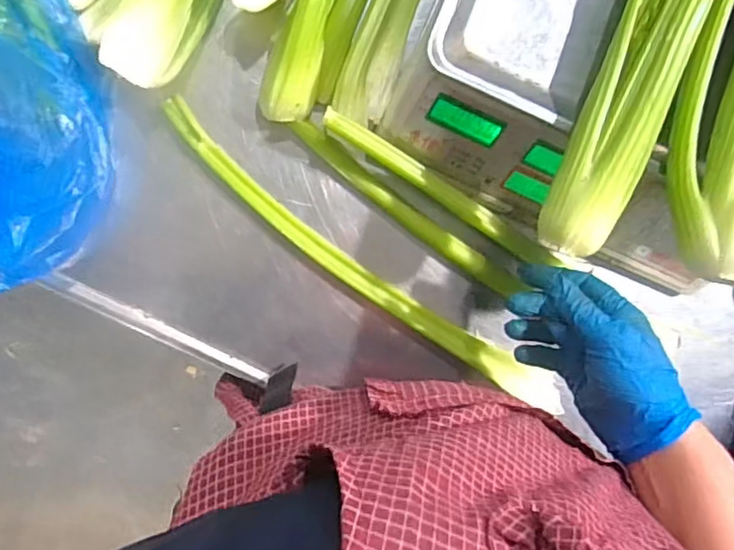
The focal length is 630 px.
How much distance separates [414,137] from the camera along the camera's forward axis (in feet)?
1.671

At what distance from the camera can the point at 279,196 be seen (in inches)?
21.29

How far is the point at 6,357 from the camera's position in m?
1.338

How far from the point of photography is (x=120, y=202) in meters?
0.537

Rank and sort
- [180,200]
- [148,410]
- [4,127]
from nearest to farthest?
1. [4,127]
2. [180,200]
3. [148,410]

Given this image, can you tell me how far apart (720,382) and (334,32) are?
0.502 metres

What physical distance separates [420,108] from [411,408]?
0.228 meters

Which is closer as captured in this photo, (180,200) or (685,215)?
(685,215)

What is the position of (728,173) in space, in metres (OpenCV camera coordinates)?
(0.244, -0.068, 0.426)

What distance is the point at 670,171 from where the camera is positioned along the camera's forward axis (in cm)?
45.0

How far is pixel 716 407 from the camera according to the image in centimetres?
63.5

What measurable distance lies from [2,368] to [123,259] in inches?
39.69

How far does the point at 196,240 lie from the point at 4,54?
193mm

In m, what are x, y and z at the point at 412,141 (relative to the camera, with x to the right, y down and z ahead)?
(0.037, -0.108, 0.512)

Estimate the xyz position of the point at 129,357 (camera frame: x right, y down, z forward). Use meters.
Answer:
(-0.505, 0.175, 1.344)

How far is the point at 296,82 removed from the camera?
48.8 cm

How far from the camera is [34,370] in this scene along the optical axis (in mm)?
1351

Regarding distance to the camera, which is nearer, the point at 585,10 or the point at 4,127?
the point at 4,127

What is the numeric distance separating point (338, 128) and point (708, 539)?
0.370 metres

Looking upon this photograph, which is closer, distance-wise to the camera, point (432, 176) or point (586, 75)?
point (586, 75)

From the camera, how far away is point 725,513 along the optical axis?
378 mm

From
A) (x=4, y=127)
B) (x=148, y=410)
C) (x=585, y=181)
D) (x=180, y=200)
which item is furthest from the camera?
(x=148, y=410)

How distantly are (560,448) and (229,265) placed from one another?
0.304m
